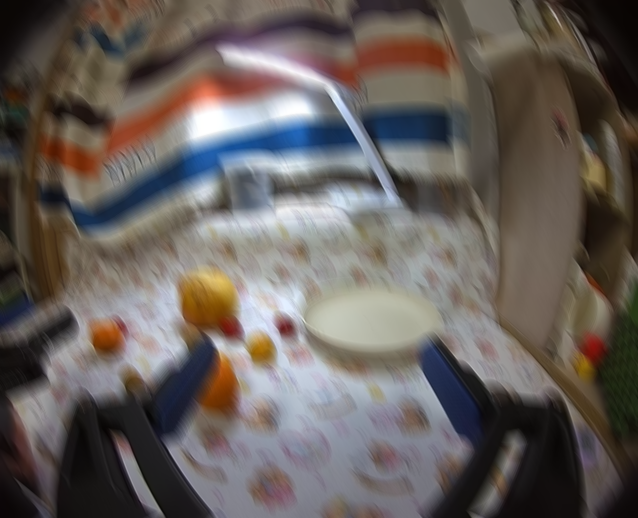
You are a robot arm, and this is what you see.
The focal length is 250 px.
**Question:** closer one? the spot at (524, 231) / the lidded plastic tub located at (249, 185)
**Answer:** spot at (524, 231)

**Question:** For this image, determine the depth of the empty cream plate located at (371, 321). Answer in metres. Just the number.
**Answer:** 0.336

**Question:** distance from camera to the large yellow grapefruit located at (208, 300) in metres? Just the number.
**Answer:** 0.290

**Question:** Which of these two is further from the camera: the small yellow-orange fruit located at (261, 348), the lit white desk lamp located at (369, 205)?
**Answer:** lit white desk lamp

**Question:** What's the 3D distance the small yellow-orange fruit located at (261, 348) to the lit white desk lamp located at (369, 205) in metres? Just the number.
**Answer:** 0.268

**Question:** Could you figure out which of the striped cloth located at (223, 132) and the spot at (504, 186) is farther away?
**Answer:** striped cloth located at (223, 132)

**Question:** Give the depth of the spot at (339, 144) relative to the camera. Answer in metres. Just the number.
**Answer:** 0.456

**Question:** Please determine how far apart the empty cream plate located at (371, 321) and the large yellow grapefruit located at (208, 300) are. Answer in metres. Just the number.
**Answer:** 0.223

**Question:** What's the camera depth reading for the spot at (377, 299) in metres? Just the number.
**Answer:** 0.395

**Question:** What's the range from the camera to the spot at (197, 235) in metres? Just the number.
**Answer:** 0.410

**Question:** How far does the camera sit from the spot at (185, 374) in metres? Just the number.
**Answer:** 0.074

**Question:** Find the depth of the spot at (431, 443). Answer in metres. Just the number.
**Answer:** 0.143

